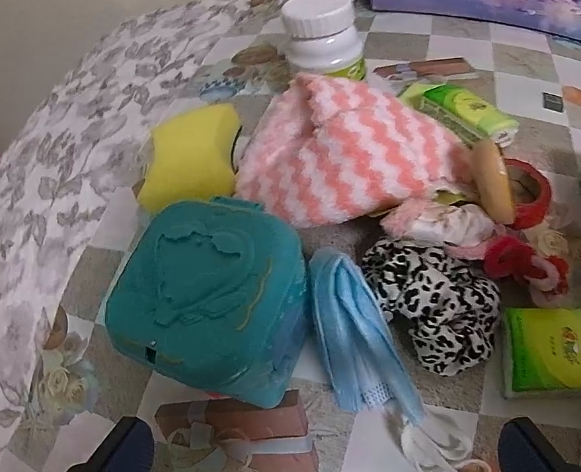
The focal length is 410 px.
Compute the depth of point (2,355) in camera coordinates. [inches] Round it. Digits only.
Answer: 11
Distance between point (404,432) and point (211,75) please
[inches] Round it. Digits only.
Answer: 15
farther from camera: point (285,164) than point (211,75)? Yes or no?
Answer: No.
